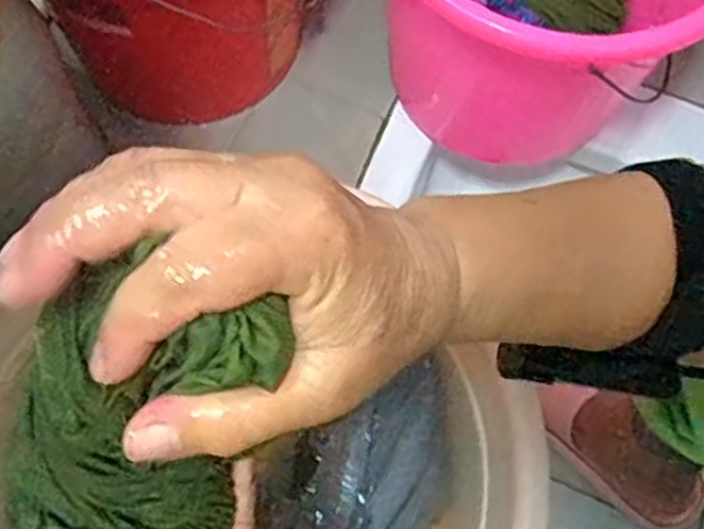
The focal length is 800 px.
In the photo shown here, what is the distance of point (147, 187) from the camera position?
22.8cm

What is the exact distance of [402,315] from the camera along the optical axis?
254 mm

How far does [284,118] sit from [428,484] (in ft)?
1.438

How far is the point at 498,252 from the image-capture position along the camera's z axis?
0.280 m

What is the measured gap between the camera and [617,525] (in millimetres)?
781

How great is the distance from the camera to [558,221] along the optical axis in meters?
0.289

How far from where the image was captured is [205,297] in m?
0.218

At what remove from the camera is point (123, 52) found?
0.841 meters

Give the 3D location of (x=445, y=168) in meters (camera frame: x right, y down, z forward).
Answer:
(0.121, -0.126, 1.014)

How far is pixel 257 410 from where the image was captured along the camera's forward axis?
236 mm

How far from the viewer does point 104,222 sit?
0.741 ft

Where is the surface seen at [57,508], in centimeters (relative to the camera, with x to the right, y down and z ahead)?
(-11.7, 9.6, 33.1)

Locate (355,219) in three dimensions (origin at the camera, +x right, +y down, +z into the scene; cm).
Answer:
(0.2, -1.5, 24.4)
